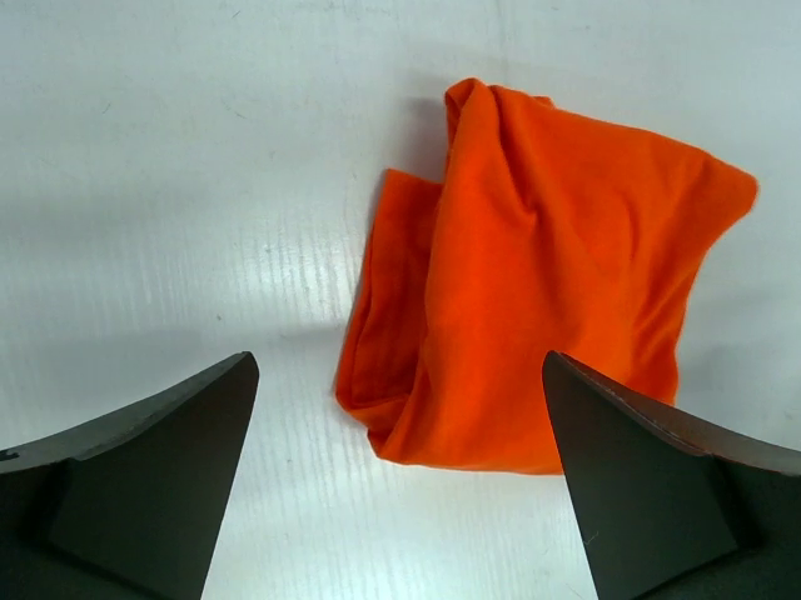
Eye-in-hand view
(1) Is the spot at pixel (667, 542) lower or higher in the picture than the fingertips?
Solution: lower
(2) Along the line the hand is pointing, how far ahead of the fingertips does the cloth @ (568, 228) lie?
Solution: 79 mm
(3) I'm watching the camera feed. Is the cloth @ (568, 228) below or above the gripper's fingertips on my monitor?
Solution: above
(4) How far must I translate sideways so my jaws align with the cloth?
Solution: 77 mm right
